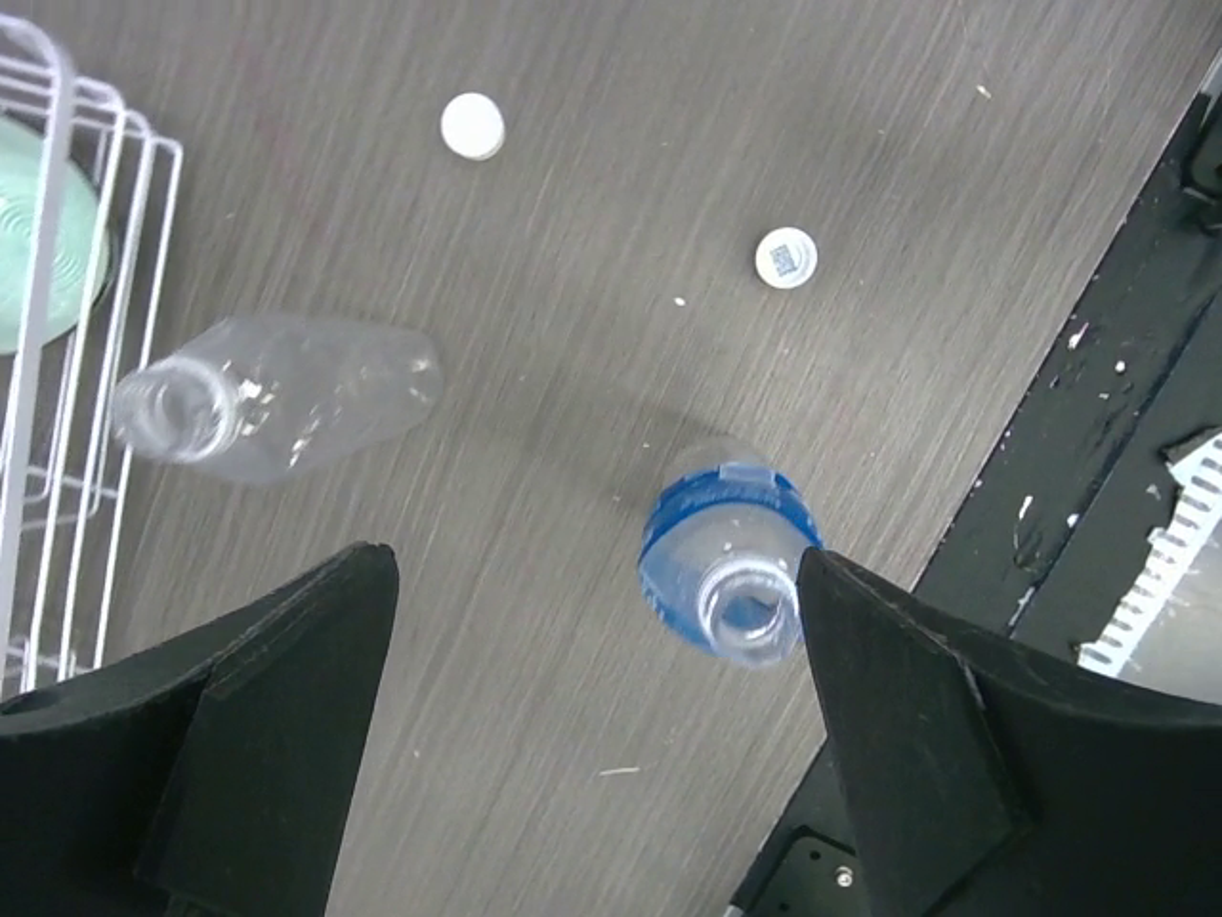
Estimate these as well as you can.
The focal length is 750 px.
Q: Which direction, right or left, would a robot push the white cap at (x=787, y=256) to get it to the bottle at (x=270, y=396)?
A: left
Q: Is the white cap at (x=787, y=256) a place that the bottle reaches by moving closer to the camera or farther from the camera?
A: farther
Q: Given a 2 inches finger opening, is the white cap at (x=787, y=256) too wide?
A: no
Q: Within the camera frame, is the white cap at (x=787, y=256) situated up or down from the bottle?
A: up
